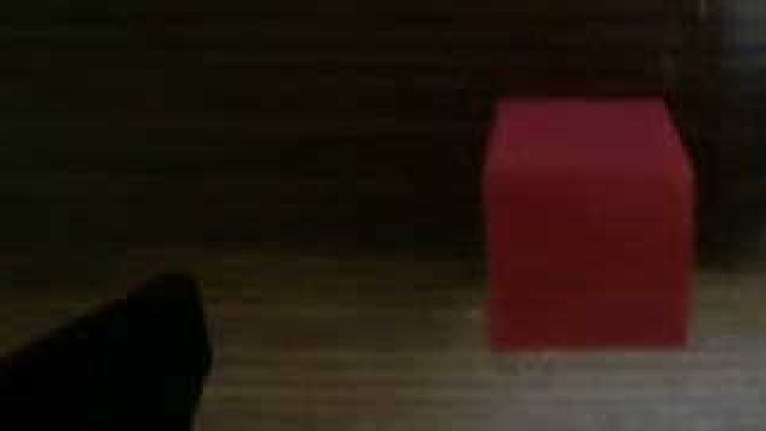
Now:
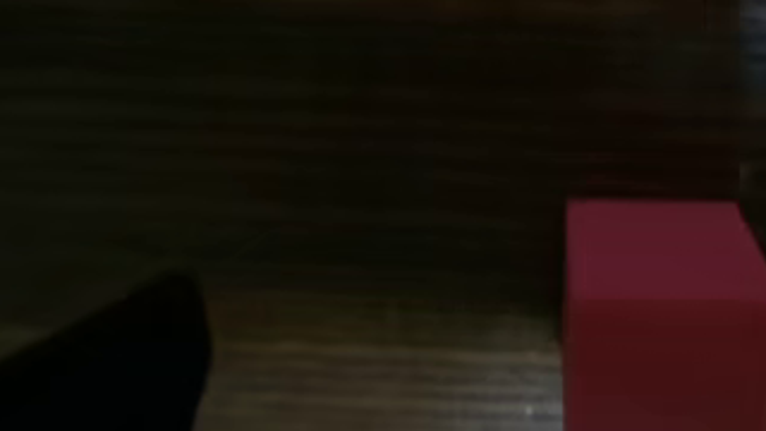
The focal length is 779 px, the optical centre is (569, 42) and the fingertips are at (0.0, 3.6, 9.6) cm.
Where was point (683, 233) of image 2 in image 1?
[606, 124]
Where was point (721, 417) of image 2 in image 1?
[639, 289]
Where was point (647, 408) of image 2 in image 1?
[567, 280]
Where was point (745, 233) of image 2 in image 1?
[668, 125]
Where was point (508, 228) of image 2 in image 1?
[444, 132]
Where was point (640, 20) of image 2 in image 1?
out of view
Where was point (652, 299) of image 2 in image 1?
[563, 171]
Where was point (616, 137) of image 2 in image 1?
[541, 38]
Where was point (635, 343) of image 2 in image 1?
[551, 215]
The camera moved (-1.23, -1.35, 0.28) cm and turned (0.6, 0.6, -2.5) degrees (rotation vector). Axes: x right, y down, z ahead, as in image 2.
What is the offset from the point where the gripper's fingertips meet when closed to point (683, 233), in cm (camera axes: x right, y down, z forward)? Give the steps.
In image 1: (606, 124)
Lens distortion: small
Corrected for the turn = (606, 124) rotated by (-0.6, -0.6, 2.5) degrees = (594, 134)
Shift in y = 134 - 233 = -99 px
Pixels from centre = 134 - 42 = 92 px
Depth = (focal length * move down - pixels from centre * move ahead) / shift = (779 * (-1.35) - 92 * 0.28) / (-99) = (-1051.65 - 25.76) / (-99) = -1077.41 / (-99) = 10.9 cm
Right of the camera = (x - centre x) * depth / focal length = (683 - 569) * 10.9 / 779 = 1.6 cm
Down from the camera = (y - centre y) * depth / focal length = (233 - 42) * 10.9 / 779 = 2.7 cm
From the fingertips = (right, down, depth) - fingertips = (1.6, 2.7, 10.9) - (0.0, 3.6, 9.6) = (1.6, -0.9, 1.3) cm
Between the fingers? no
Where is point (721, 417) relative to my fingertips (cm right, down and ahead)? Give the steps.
In image 1: (639, 289)
Lens distortion: small
Corrected for the turn = (639, 289) rotated by (-0.6, -0.6, 2.5) degrees = (620, 300)
Shift in y = 300 - 417 = -117 px
Pixels from centre = 300 - 42 = 258 px
Depth = (focal length * move down - pixels from centre * move ahead) / shift = (779 * (-1.35) - 258 * 0.28) / (-117) = (-1051.65 - 72.24) / (-117) = -1123.89 / (-117) = 9.6 cm
Right of the camera = (x - centre x) * depth / focal length = (721 - 569) * 9.6 / 779 = 1.9 cm
Down from the camera = (y - centre y) * depth / focal length = (417 - 42) * 9.6 / 779 = 4.6 cm
From the fingertips = (right, down, depth) - fingertips = (1.9, 4.6, 9.6) - (0.0, 3.6, 9.6) = (1.9, 1.0, 0.0) cm
Between the fingers? yes
